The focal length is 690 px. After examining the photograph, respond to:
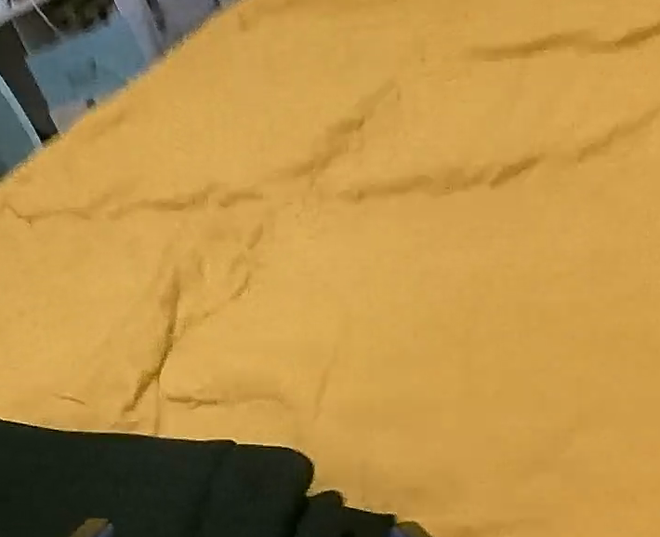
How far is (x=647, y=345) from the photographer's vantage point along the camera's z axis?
0.28 meters

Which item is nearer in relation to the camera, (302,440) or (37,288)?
(302,440)

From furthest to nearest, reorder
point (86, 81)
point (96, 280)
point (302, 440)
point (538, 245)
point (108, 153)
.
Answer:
point (86, 81) → point (108, 153) → point (96, 280) → point (538, 245) → point (302, 440)

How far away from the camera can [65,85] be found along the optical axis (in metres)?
1.84

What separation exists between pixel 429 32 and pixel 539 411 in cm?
67.8

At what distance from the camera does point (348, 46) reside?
85.5cm

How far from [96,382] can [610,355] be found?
26.2cm

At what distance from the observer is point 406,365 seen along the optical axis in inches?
12.35

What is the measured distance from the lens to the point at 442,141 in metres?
0.53

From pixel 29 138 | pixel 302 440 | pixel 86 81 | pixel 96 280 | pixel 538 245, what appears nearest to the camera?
pixel 302 440

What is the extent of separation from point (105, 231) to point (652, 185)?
40.8 cm

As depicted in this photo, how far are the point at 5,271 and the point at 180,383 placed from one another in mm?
283

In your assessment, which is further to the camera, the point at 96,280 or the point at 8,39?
the point at 8,39

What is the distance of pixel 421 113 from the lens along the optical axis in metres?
0.61

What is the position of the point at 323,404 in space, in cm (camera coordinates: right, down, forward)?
(-0.2, 6.0, 30.6)

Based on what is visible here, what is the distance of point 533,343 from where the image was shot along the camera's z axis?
0.30m

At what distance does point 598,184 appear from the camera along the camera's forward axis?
0.41m

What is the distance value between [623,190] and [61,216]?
18.96 inches

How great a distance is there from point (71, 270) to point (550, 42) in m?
0.54

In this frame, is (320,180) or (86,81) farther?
(86,81)

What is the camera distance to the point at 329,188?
50.9 cm

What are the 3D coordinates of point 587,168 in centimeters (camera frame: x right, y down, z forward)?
(16.4, -6.7, 42.7)

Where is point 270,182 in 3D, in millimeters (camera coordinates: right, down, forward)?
(-46, -68, 551)
